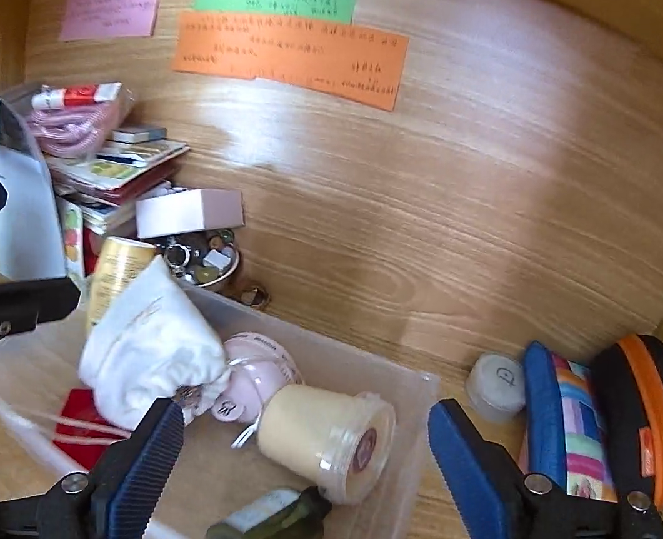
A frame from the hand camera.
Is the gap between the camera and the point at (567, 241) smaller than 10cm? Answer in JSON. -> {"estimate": false}
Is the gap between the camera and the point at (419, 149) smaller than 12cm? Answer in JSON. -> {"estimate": false}
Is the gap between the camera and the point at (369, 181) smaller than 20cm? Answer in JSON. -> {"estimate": false}
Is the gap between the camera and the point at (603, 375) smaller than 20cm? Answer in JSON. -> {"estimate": false}
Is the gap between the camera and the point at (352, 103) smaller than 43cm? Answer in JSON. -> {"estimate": true}
